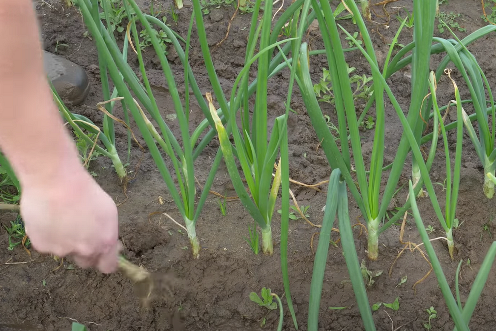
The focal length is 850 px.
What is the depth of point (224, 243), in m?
1.05
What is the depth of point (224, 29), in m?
1.38
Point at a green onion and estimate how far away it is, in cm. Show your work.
Location: (456, 174)
Endpoints: (447, 70), (452, 258)
Size in pixels = √((452 − 447)² + (258 − 70)²) = 188 px
Physical size ≈ 21.0 cm
Distance from the camera = focal length × physical size ÷ size in pixels = 850 × 21.0 ÷ 188 = 94.9 cm
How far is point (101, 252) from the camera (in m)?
0.70
